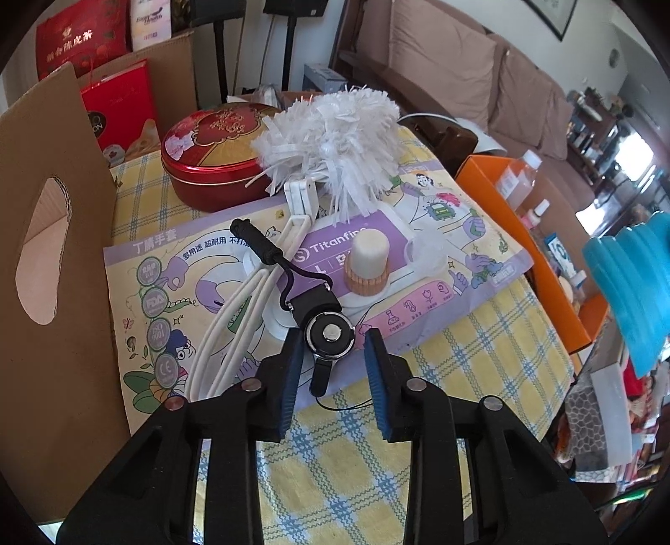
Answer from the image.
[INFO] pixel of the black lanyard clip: (x=329, y=334)
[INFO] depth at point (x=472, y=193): 0.31 m.
